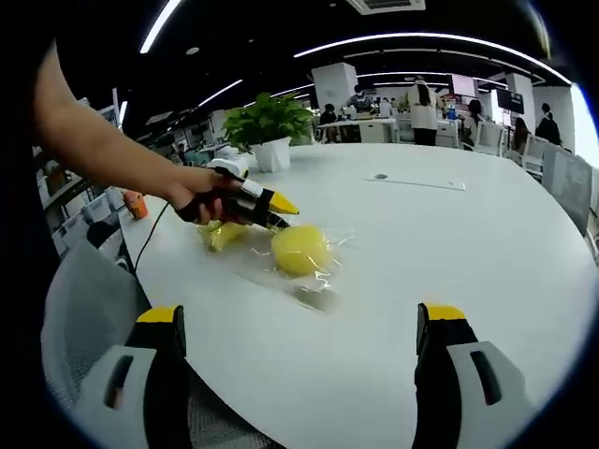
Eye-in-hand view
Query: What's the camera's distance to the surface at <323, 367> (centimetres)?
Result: ~15.0 cm
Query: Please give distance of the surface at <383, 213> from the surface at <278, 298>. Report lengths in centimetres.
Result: ~25.4 cm
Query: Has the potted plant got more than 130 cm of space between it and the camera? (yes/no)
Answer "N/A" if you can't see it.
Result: No
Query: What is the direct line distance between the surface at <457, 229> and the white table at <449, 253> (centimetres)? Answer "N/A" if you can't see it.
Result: ~7.2 cm
